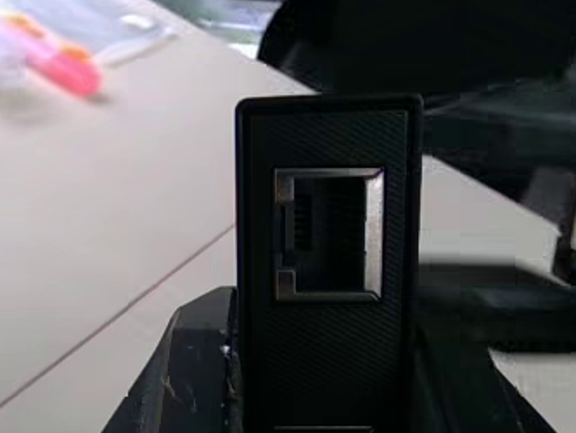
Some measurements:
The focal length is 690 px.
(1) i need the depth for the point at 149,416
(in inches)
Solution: around 2.5 in
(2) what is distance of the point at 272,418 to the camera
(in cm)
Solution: around 7.8 cm
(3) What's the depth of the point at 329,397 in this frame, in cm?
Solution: around 7.8 cm
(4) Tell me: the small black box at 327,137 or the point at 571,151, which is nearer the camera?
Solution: the small black box at 327,137
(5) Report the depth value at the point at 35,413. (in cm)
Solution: around 24.8 cm
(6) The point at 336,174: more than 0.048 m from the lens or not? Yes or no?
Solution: yes
